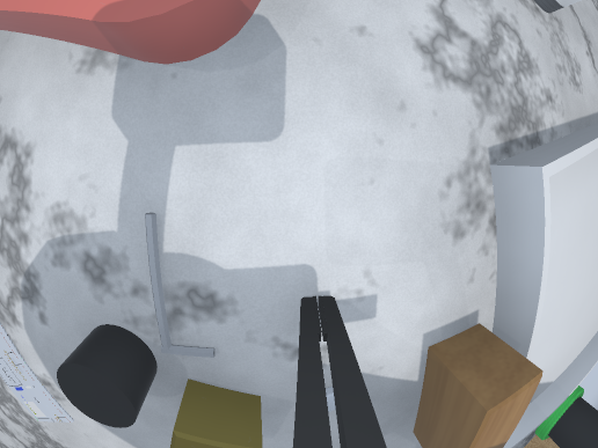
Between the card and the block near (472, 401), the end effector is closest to the block.
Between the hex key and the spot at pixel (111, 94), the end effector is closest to the hex key.
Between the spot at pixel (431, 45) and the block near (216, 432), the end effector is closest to the block near (216, 432).
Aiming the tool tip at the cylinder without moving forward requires 7.0 cm to the left and 1.1 cm down.
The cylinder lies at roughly 6.6 cm from the camera.
